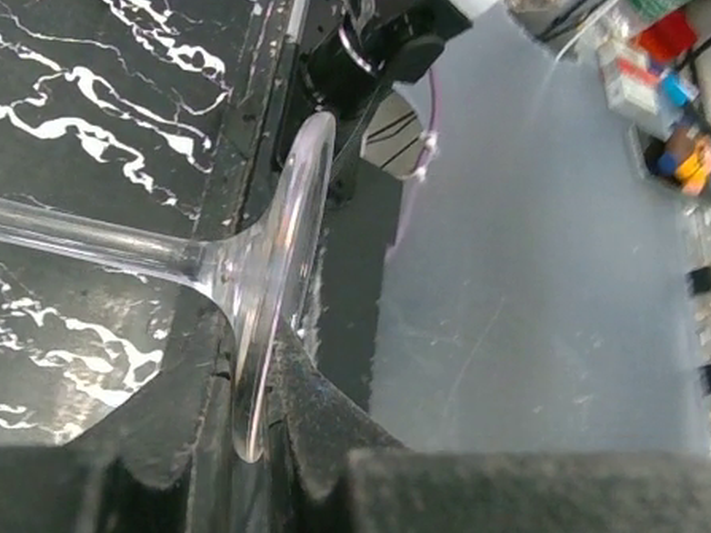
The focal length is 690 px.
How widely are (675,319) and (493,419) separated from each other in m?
0.305

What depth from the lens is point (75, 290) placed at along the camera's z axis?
0.376 metres

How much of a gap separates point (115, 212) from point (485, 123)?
0.393 m

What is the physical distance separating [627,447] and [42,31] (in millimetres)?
567

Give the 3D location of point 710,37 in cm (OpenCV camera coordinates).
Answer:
(141.4, -92.6, 293.9)

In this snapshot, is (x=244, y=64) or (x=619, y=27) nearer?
(x=244, y=64)

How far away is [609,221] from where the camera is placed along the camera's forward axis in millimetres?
738

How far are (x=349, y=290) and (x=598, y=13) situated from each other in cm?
48.0

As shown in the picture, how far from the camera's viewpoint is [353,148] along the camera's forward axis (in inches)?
21.22

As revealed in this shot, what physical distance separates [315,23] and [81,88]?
0.223 metres

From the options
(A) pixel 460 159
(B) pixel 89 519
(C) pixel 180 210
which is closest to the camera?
(B) pixel 89 519

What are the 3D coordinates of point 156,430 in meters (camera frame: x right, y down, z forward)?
(-0.023, 0.019, 0.079)

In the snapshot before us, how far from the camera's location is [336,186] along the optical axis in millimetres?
520

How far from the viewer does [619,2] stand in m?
0.818

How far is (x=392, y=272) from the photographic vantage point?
53.1 cm

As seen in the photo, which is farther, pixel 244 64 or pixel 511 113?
pixel 511 113

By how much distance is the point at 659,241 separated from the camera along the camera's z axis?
78.3 centimetres

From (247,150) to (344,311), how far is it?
0.134 m

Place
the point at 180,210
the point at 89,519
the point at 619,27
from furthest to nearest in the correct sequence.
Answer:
the point at 619,27 → the point at 180,210 → the point at 89,519

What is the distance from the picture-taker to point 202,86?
483 millimetres

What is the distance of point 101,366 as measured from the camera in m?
0.370

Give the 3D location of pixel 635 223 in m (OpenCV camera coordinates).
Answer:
(0.290, -0.046, 0.767)
